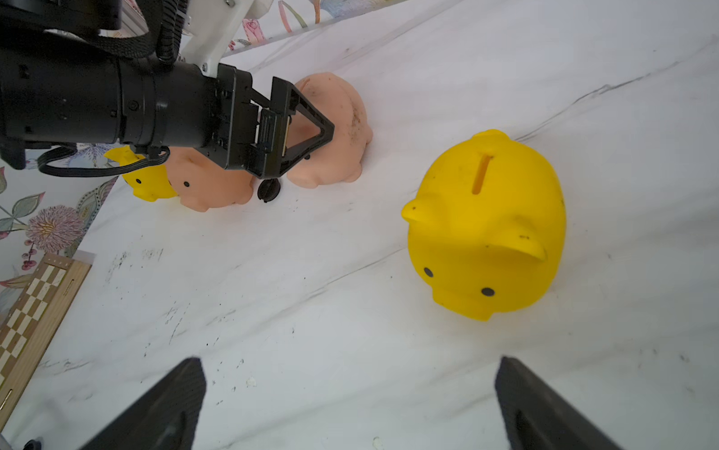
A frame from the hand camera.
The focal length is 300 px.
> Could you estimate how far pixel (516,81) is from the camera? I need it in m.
0.322
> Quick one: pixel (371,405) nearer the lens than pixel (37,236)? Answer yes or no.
yes
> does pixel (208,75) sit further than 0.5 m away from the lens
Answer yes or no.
no
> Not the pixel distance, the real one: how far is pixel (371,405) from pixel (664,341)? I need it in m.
0.204
